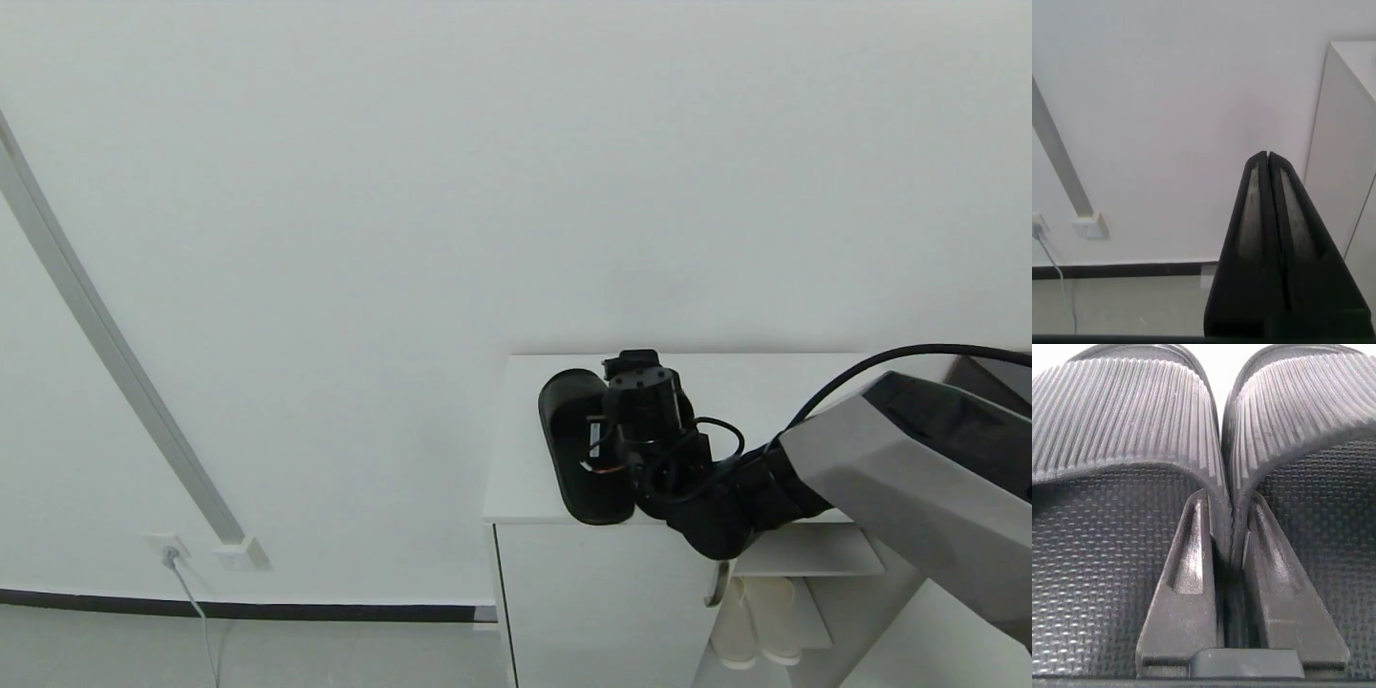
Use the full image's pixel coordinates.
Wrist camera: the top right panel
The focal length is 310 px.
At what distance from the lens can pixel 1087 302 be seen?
37.15 inches

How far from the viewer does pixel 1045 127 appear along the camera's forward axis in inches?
24.88

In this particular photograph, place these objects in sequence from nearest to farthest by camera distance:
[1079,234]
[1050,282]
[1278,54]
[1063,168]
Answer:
[1278,54]
[1063,168]
[1079,234]
[1050,282]

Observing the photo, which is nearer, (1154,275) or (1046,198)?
(1046,198)

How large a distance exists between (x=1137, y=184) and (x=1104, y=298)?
0.421 meters

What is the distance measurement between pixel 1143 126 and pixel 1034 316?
679 millimetres

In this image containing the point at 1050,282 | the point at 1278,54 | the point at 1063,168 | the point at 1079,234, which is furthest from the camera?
the point at 1050,282

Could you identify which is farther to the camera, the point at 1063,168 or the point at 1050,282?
the point at 1050,282

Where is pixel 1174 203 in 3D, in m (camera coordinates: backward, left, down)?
(-0.775, 0.071, 0.075)

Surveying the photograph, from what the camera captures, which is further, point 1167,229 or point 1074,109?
point 1167,229

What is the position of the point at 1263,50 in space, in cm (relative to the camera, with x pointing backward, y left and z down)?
(-52.6, -10.2, -20.7)

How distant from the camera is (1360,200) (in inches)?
15.55

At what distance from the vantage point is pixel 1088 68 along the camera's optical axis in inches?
22.26

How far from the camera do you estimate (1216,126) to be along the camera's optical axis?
0.627 meters

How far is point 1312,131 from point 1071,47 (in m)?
0.459

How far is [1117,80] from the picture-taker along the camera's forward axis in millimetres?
576

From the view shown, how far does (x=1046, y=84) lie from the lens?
1.937 feet

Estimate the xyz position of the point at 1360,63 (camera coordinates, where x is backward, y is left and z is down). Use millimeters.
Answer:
(-420, -220, -154)

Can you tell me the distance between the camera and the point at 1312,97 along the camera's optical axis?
22.54 inches

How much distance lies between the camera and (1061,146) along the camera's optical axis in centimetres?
67.0

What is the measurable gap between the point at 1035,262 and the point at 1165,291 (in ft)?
1.248

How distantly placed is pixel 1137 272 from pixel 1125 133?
1.617 feet

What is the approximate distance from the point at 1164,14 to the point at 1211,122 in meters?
0.206
